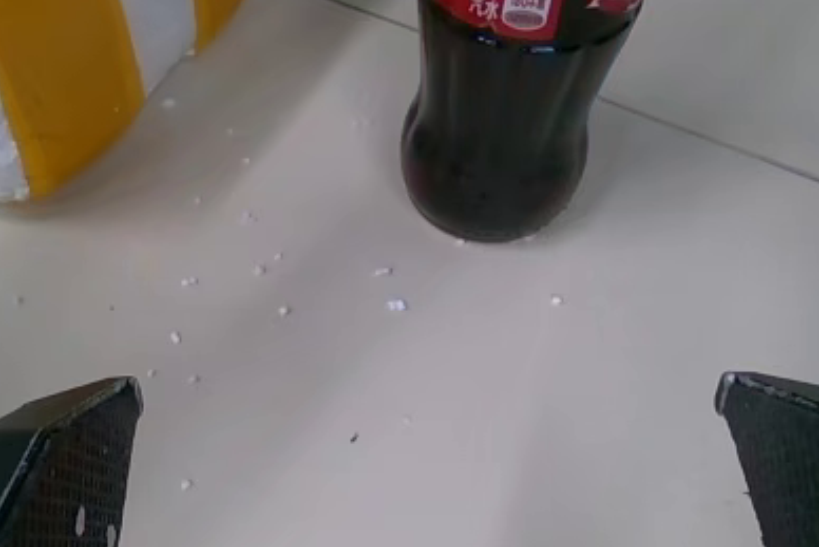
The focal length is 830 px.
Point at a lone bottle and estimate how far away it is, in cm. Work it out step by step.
Location: (528, 45)
Opposite edges: (418, 18), (615, 56)
Apparent size = sqrt((615 - 418)**2 + (56 - 18)**2) = 201 px
Actual size ~ 5.2 cm
Distance from the camera = focal length * actual size / apparent size = 830 * 5.2 / 201 = 21.5 cm
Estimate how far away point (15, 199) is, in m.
0.26
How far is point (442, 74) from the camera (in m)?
0.23
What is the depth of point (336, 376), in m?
0.25
